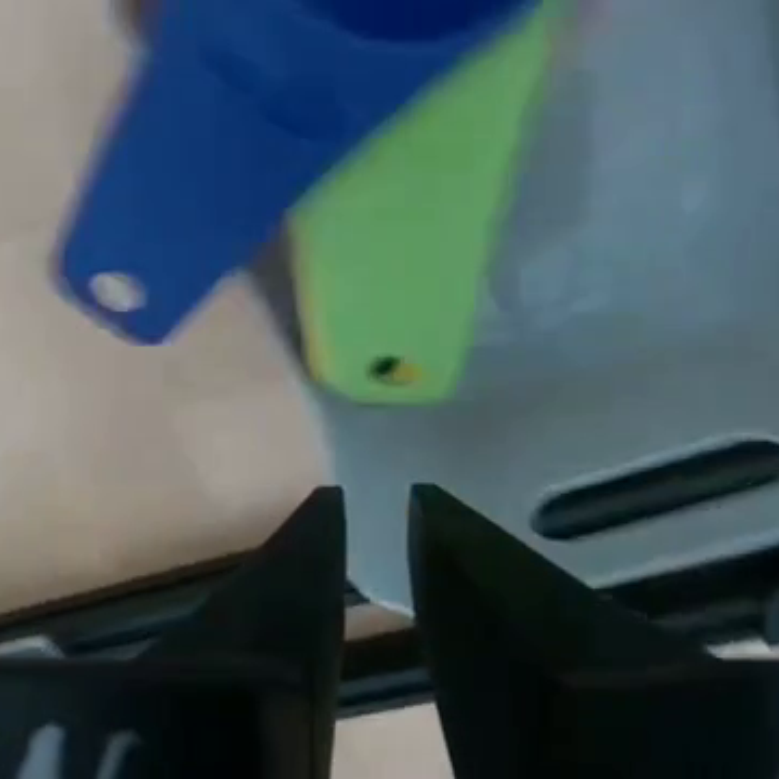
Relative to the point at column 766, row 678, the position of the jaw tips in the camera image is higher.
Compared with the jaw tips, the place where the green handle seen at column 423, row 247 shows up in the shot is higher.
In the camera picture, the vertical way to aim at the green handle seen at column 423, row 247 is up.
